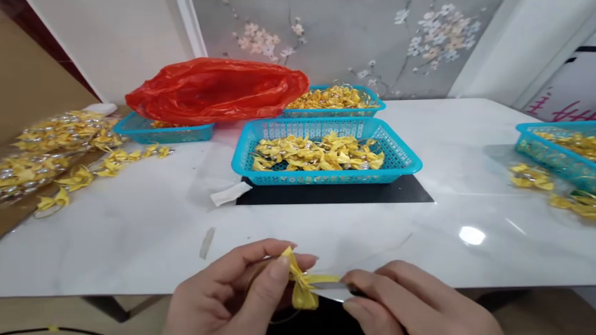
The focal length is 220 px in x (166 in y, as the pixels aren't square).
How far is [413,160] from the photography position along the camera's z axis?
0.353 metres

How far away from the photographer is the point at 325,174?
35.4 cm

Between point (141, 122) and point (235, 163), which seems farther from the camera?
point (141, 122)

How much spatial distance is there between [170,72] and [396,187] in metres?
0.511

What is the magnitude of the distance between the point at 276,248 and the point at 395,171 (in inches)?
10.01

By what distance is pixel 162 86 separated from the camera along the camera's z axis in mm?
435

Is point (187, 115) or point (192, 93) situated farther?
point (192, 93)

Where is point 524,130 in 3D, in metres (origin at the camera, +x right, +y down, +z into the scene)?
(0.419, -0.095, 0.437)

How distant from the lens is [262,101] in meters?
0.433

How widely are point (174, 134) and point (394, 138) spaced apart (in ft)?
1.450

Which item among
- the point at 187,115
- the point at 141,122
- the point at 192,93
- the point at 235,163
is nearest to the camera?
the point at 235,163

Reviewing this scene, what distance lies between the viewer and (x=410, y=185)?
15.06 inches

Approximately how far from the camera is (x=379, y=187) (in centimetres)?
38.2

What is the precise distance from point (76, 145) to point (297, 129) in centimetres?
45.6

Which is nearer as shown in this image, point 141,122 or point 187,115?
point 187,115

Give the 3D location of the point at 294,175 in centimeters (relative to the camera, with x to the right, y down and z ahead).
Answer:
(-0.6, 1.5, 34.9)

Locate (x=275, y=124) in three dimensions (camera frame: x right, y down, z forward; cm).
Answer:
(-4.8, -12.1, 45.7)

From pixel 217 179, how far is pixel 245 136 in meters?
0.113

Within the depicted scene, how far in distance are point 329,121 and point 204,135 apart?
0.902 feet

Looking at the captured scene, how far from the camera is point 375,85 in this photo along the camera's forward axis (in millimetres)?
648

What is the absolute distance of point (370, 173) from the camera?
0.361m

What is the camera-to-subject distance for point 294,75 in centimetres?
45.5

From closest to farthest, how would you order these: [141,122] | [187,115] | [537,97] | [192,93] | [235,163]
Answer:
[235,163] < [187,115] < [141,122] < [192,93] < [537,97]
